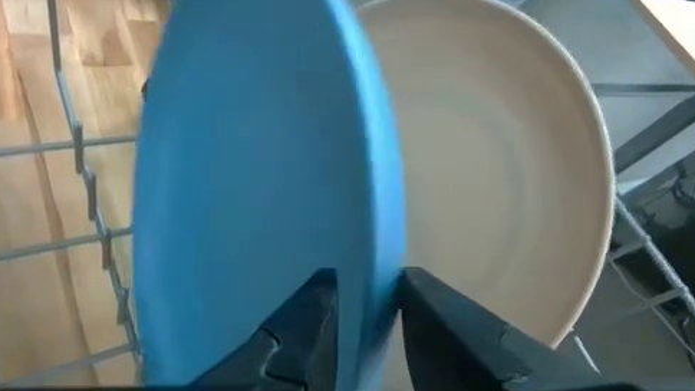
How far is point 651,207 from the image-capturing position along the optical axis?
182.8 centimetres

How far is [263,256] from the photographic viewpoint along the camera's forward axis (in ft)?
0.553

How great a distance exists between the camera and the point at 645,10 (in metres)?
1.303

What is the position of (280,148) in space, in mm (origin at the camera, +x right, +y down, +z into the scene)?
(-23, -16, 163)

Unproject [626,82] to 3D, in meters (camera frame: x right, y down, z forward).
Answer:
(1.762, -0.710, 2.972)

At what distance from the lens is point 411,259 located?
0.217m

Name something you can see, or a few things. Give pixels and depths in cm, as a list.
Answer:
- cream plate (500, 170): 20.2 cm

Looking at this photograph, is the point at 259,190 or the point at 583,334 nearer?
the point at 259,190

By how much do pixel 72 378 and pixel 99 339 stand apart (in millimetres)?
24

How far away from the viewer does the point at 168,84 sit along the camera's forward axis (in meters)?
0.201

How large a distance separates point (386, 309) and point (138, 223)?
0.154 m

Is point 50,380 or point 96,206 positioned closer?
point 50,380

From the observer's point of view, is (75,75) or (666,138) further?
(666,138)

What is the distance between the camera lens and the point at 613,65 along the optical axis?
303.1cm

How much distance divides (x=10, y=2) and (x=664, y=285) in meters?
2.158

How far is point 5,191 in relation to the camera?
0.288 meters

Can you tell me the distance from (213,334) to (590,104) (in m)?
0.169

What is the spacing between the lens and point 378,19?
0.235 meters
